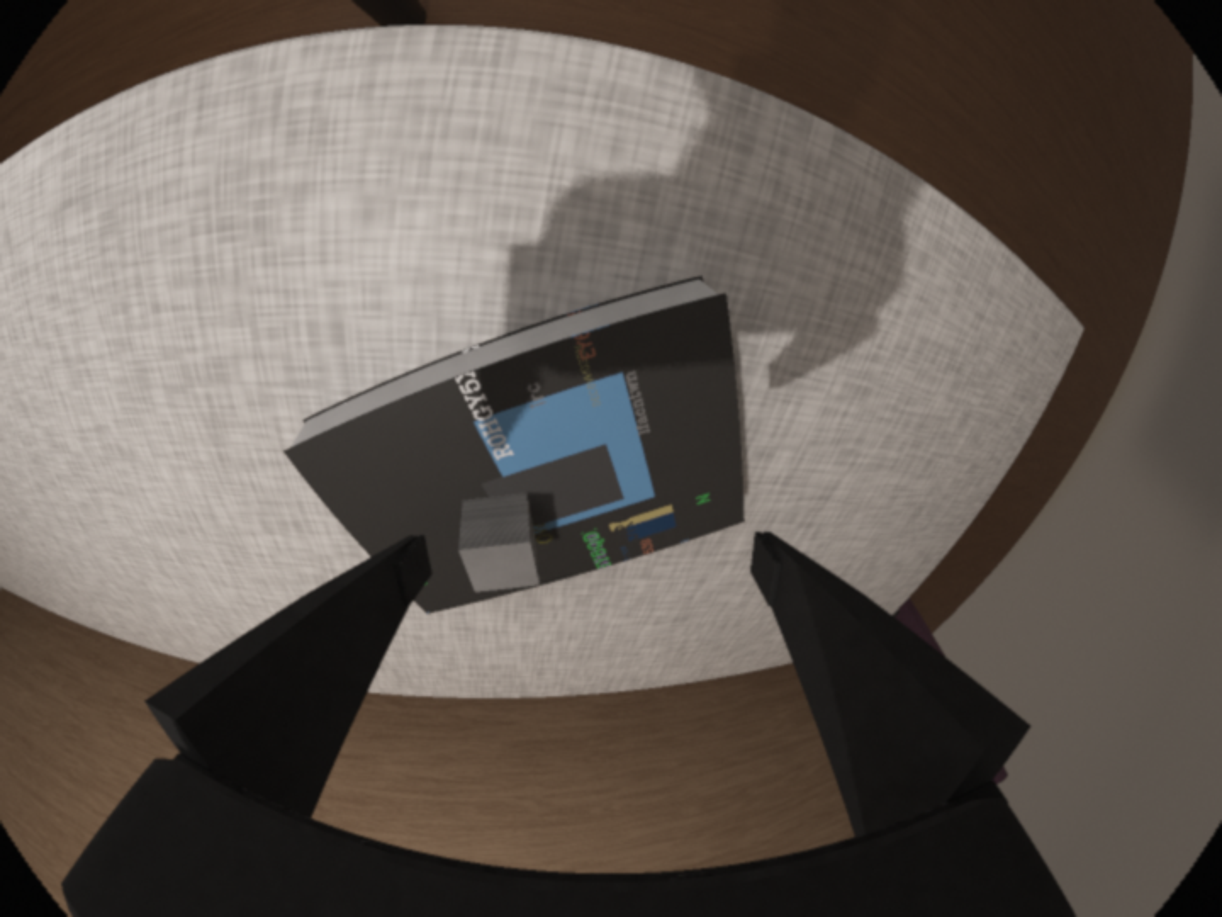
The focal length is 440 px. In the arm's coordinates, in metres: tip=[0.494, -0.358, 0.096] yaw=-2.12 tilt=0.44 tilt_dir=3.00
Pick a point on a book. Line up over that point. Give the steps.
Book: pixel (550, 430)
Spot straight below the gripper: (562, 424)
Gap right in the picture ≈ -0.006 m
Gap up in the picture ≈ -0.002 m
Picture right, in the arm's axes = (cos(yaw), sin(yaw)) = (cos(-2.12), sin(-2.12)) = (-0.522, -0.853)
Picture up, in the arm's axes = (-sin(yaw), cos(yaw)) = (0.853, -0.522)
Move = gap right × picture right + gap up × picture up = -0.006 × (-0.522, -0.853) + (-0.002) × (0.853, -0.522) = (0.001, 0.006) m
Goal = tip + move = (0.494, -0.358) + (0.001, 0.006) = (0.495, -0.352) m
Length of the move = √(0.001² + 0.006²) = 0.006 m
Lined up already (within 0.02 m)? 0.006 < 0.02, so yes
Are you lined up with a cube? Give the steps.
Cube: pixel (498, 542)
Spot straight below the gripper: (562, 424)
Gap right in the picture ≈ -0.037 m
Gap up in the picture ≈ -0.038 m
Picture right, in the arm's axes = (cos(yaw), sin(yaw)) = (cos(-2.12), sin(-2.12)) = (-0.522, -0.853)
Picture up, in the arm's axes = (-sin(yaw), cos(yaw)) = (0.853, -0.522)
Move = gap right × picture right + gap up × picture up = -0.037 × (-0.522, -0.853) + (-0.038) × (0.853, -0.522) = (-0.013, 0.051) m
Goal = tip + move = (0.494, -0.358) + (-0.013, 0.051) = (0.481, -0.307) m
Length of the move = √((-0.013)² + 0.051²) = 0.053 m
Lined up (within 0.02 m)? 0.053 ≥ 0.02, so no
